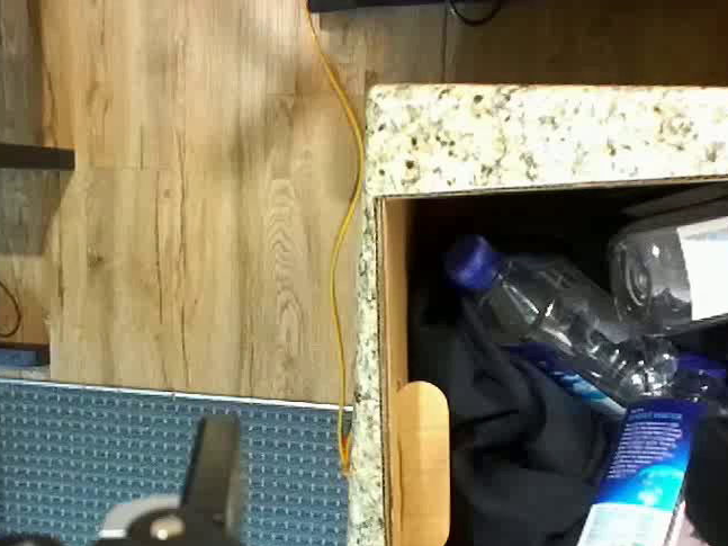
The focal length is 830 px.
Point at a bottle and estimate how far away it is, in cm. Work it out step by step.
Pixel: (544, 309)
Endpoints: (529, 356), (588, 279)
Span in pixels = sqrt((588 - 529)^2 + (356 - 279)^2) = 97 px
Physical span: about 6.1 cm
Distance from the camera = focal length * physical span / span in pixels = 830 * 6.1 / 97 = 52.2 cm
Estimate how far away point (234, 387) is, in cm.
161.0
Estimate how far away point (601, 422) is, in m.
0.548
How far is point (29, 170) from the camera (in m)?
1.572
